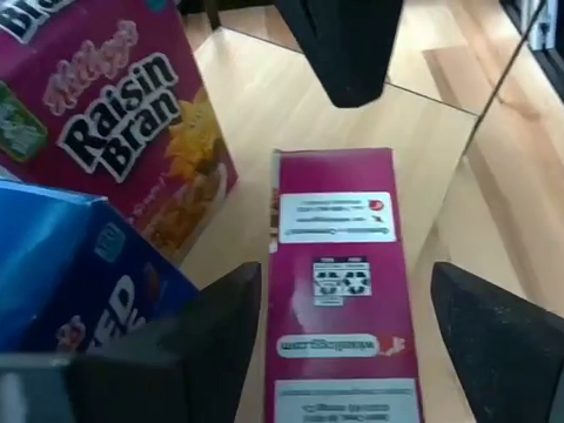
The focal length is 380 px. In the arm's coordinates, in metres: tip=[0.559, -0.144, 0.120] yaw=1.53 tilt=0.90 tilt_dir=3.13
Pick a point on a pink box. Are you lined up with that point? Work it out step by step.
Pink box: at (340, 259)
Where the gripper would land if it went straight down: (351, 290)
Error right in the picture ~ -0.003 m
Error up in the picture ~ 0.011 m
Picture right, in the arm's axes = (cos(yaw), sin(yaw)) = (cos(1.53), sin(1.53)) = (0.041, 0.999)
Picture up, in the arm's axes = (-sin(yaw), cos(yaw)) = (-0.999, 0.041)
Move = error right * picture right + error up * picture up = -0.003 * (0.041, 0.999) + 0.011 * (-0.999, 0.041) = (-0.011, -0.003) m
Goal = tip + move = (0.559, -0.144) + (-0.011, -0.003) = (0.548, -0.147) m
Length of the move = sqrt((-0.011)**2 + (-0.003)**2) = 0.011 m
Lined up (within 0.02 m)? 0.011 < 0.02, so yes
